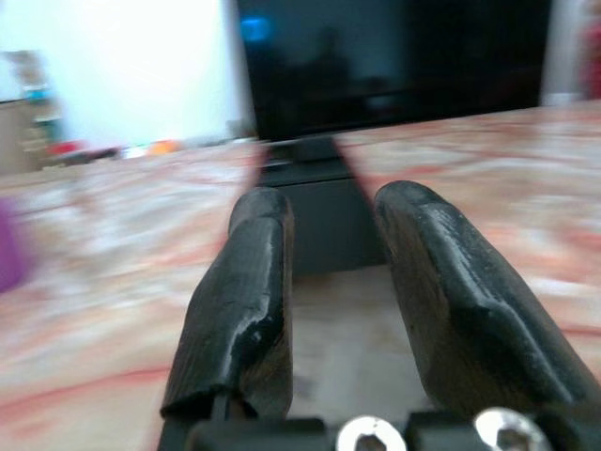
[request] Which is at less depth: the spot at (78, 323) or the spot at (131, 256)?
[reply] The spot at (78, 323)
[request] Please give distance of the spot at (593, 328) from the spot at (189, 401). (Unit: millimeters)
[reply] Approx. 275 millimeters
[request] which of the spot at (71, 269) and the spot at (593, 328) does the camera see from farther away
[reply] The spot at (71, 269)
